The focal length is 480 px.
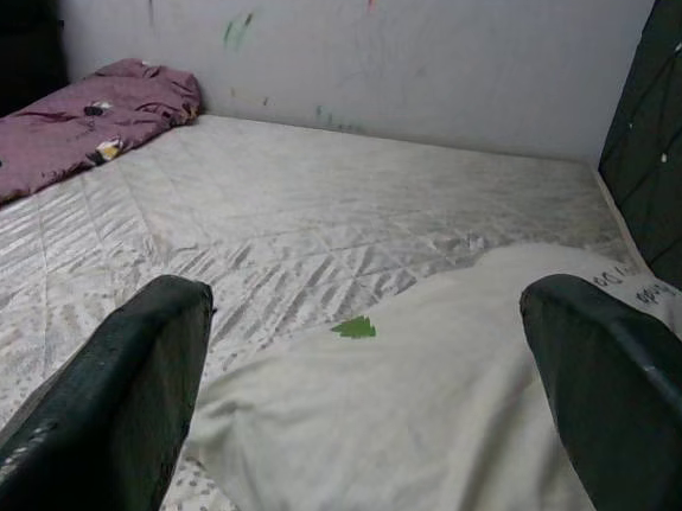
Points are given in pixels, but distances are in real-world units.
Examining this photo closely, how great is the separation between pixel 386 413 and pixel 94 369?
350mm

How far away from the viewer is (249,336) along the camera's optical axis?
0.677 metres

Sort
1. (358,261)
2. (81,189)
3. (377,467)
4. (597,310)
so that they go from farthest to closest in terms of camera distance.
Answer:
(81,189), (358,261), (377,467), (597,310)

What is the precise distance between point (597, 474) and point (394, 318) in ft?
1.373

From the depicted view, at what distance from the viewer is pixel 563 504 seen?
332mm

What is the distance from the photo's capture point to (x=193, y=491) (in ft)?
1.553

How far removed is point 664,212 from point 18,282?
3.561ft

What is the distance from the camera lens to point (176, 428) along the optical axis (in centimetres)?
8.2

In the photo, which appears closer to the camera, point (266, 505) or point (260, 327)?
point (266, 505)

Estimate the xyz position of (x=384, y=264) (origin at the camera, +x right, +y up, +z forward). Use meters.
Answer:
(0.076, -0.017, 0.856)

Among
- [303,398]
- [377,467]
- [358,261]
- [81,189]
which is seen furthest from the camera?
[81,189]

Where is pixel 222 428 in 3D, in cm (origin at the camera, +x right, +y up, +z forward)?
(-11.5, -16.8, 46.5)

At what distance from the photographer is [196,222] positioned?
95.8cm

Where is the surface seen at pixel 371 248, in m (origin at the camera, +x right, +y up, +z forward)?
(0.056, 0.013, 0.902)

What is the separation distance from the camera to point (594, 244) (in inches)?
37.52

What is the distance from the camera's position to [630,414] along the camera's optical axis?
0.070 m

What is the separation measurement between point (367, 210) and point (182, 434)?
96.2 centimetres

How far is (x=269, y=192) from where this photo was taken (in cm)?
109.2

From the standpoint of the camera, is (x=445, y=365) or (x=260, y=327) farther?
(x=260, y=327)

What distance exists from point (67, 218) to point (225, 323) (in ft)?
1.578

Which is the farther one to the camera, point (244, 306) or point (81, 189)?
point (81, 189)

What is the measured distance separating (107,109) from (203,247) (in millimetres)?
816

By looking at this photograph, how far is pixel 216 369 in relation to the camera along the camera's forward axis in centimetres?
61.9
